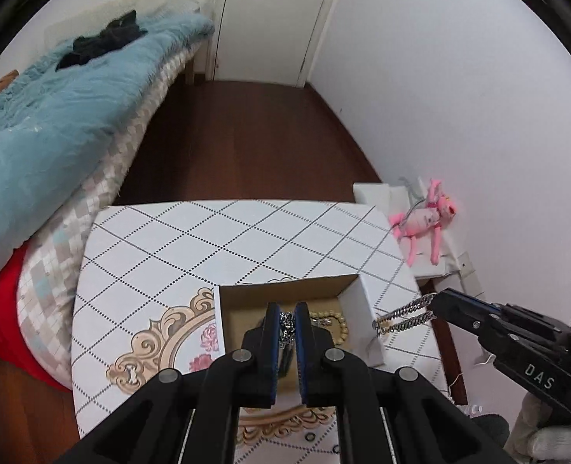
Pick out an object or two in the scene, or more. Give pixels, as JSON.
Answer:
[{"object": "silver chain", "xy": [416, 304]}]

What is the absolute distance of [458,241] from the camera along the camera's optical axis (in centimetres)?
73.6

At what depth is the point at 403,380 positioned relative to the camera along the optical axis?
0.06m

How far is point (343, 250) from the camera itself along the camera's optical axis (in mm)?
389

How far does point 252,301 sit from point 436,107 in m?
1.02

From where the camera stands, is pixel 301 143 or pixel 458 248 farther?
pixel 301 143

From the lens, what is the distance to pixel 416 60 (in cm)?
77.9

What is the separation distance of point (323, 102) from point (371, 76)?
65.2cm

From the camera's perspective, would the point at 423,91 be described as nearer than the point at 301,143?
Yes

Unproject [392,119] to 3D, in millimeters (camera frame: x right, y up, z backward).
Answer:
(543, 581, -1032)

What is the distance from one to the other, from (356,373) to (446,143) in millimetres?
1004

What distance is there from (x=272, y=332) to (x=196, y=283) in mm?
236

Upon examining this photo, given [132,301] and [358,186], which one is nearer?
[132,301]

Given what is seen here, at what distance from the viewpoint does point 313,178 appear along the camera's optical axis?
1.20 meters

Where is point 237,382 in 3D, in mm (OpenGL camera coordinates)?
(-16, -51, -68)

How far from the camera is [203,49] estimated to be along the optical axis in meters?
1.47

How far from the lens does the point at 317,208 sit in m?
0.43

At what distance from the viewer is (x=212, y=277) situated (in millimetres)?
309
